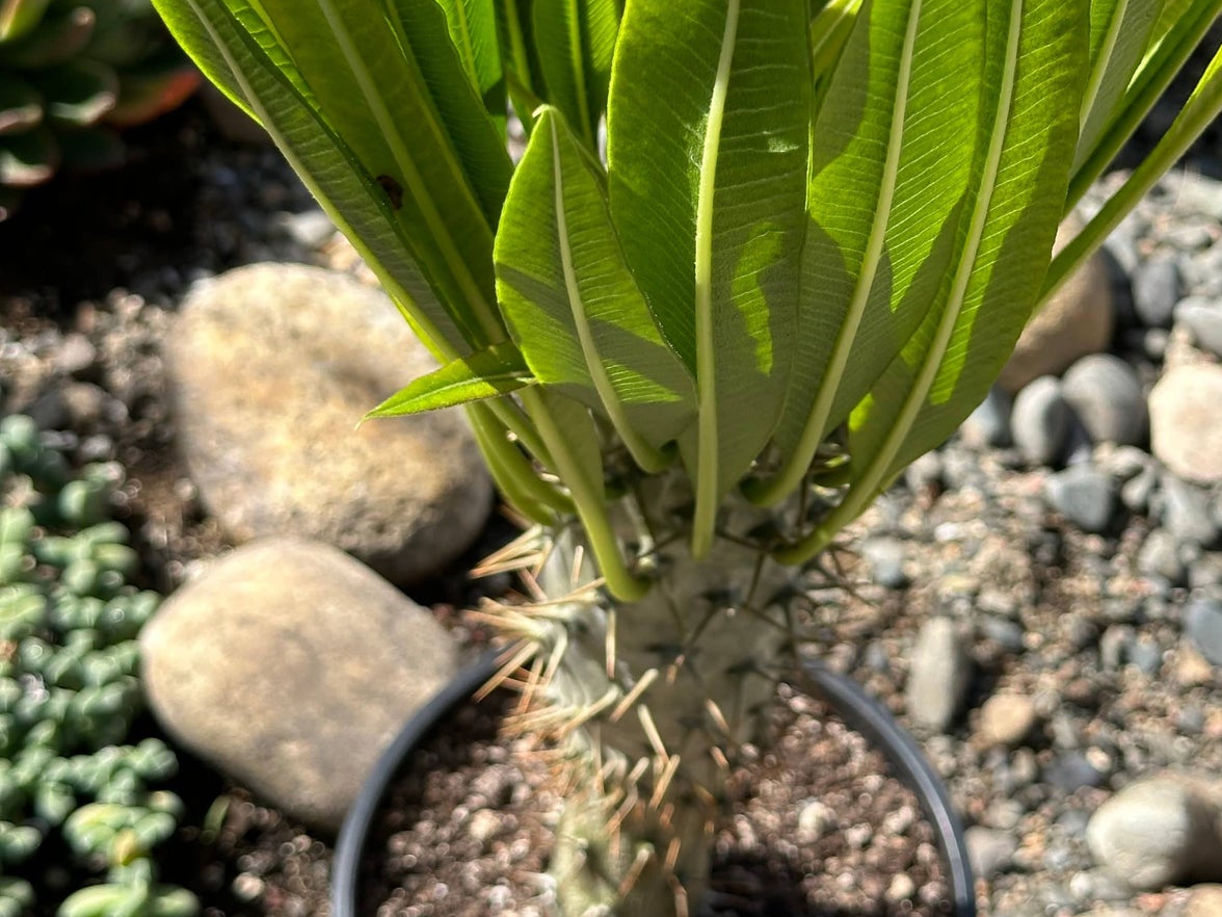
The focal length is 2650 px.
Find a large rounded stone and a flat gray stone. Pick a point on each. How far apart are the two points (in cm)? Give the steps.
Large rounded stone: at (309, 422), depth ~ 83.2 cm
Flat gray stone: at (293, 673), depth ~ 76.2 cm
Difference in the image plane ~ 6.6 cm
Depth difference = 83.2 - 76.2 = 7.0 cm
Total distance = sqrt(difference in the image plane**2 + depth difference**2) = sqrt(6.6**2 + 7.0**2) = 9.6 cm
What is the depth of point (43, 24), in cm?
87.5
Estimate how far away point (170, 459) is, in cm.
84.9
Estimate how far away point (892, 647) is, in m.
0.830
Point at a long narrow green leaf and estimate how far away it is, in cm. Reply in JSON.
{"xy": [1004, 140], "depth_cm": 46.8}
